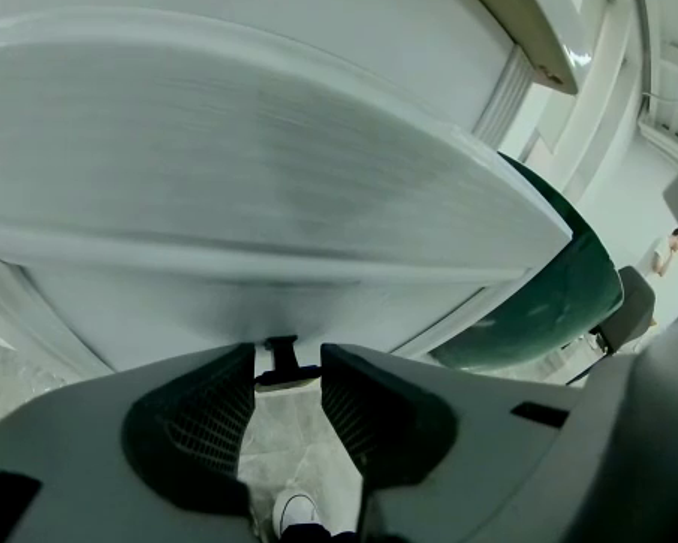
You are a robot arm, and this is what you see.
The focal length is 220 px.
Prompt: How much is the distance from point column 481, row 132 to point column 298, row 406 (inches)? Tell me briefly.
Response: Looks like 25.9 inches.

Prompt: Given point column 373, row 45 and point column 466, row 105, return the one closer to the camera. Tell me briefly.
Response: Point column 373, row 45, I think.

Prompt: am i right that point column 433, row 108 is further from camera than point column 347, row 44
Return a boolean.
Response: True

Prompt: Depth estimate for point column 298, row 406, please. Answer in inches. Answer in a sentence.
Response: Point column 298, row 406 sits about 22.2 inches away.

